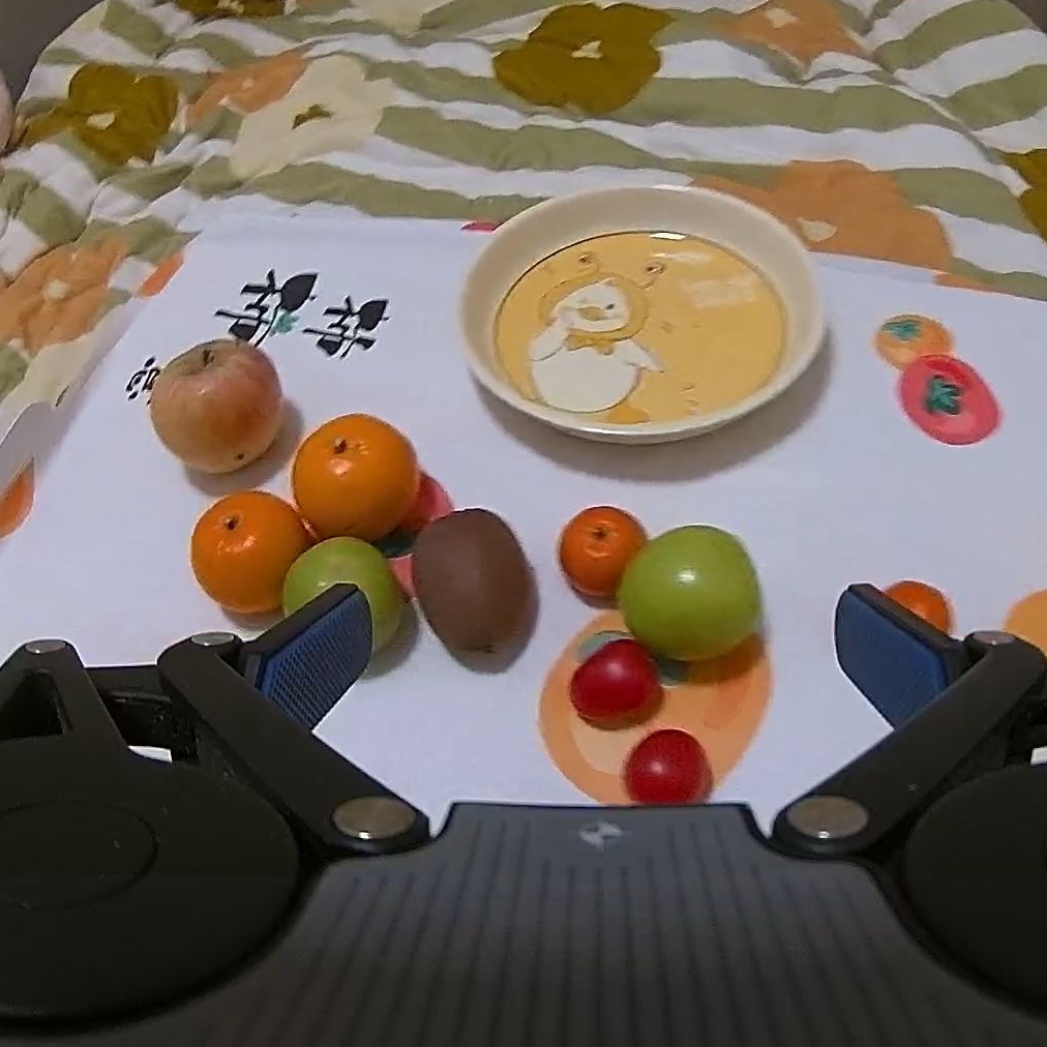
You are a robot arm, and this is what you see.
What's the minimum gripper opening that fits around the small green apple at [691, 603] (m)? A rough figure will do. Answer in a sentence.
Edge to edge, the small green apple at [691, 603] spans 0.05 meters.

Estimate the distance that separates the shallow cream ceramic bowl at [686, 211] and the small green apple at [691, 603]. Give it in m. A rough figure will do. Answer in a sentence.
The direct distance between the shallow cream ceramic bowl at [686, 211] and the small green apple at [691, 603] works out to 0.27 meters.

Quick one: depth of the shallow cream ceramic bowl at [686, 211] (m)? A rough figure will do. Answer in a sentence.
From where the picture was taken, the shallow cream ceramic bowl at [686, 211] is about 0.47 meters away.

